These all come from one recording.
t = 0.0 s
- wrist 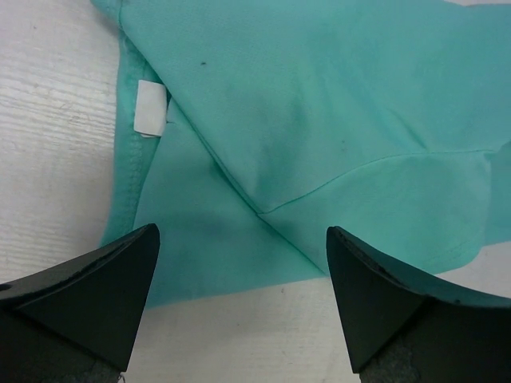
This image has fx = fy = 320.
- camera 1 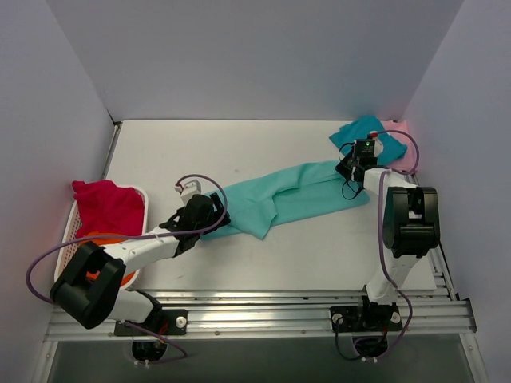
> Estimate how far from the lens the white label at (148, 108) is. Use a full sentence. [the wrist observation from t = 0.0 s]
Seen from the camera, the white label at (148, 108) lies at a depth of 16 centimeters.
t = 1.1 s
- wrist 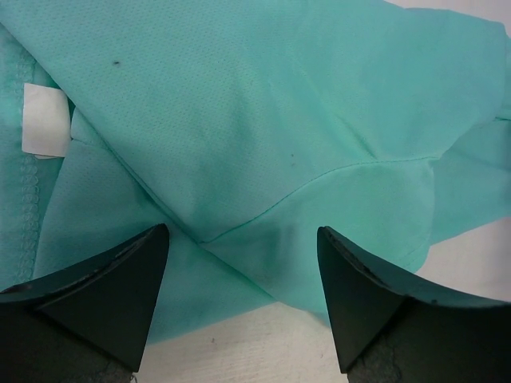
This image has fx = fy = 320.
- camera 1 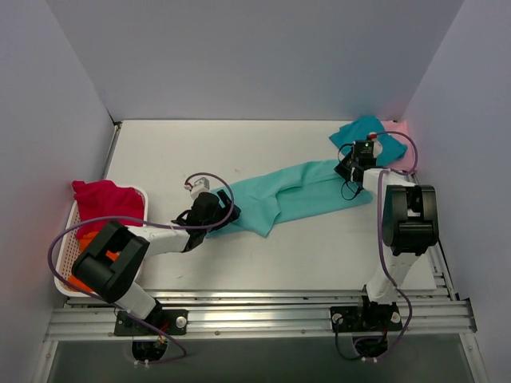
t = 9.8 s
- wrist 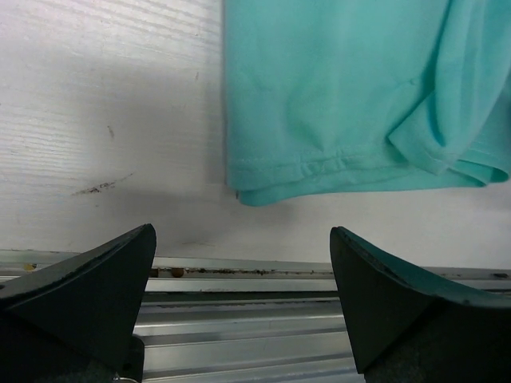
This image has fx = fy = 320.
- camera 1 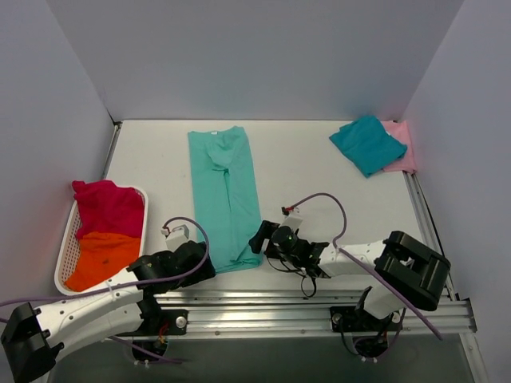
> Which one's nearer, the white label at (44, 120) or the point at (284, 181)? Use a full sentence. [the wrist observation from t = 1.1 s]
Comparing the white label at (44, 120) and the point at (284, 181), the smaller distance from the camera belongs to the white label at (44, 120).
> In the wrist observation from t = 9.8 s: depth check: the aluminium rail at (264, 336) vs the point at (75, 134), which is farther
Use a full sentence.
Between the aluminium rail at (264, 336) and the point at (75, 134), the more distant from the lens is the aluminium rail at (264, 336).
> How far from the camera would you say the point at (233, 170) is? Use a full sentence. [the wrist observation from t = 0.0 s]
In camera coordinates, the point at (233, 170) has a depth of 18 centimeters.
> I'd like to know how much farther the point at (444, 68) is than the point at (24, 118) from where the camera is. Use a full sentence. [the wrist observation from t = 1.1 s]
With the point at (24, 118) set to zero depth, the point at (444, 68) sits at 15 centimeters.
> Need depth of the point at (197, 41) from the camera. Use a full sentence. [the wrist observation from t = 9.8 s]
The point at (197, 41) sits 14 centimeters from the camera.
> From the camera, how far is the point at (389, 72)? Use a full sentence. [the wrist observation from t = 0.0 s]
The depth of the point at (389, 72) is 22 centimeters.
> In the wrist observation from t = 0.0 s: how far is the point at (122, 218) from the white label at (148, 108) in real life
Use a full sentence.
distance from the white label at (148, 108) to the point at (122, 218) is roughly 6 centimeters
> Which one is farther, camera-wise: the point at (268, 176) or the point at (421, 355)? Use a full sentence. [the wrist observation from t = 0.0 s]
Comparing the point at (268, 176) with the point at (421, 355), the object at greater depth is the point at (268, 176).
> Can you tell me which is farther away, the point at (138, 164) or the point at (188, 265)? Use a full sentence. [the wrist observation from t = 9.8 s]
Comparing how far the point at (138, 164) and the point at (188, 265) are from the camera, the farther is the point at (188, 265).
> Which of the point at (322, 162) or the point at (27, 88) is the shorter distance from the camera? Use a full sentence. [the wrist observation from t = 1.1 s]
Looking at the point at (322, 162) and the point at (27, 88), the camera sits closer to the point at (27, 88).
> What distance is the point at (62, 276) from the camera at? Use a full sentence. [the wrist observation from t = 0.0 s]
Measured from the camera, the point at (62, 276) is 8 centimeters away.
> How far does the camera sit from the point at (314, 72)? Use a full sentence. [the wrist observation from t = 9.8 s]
The distance between the lens and the point at (314, 72) is 16 centimeters.
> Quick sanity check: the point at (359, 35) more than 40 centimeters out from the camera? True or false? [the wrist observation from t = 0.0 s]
False.
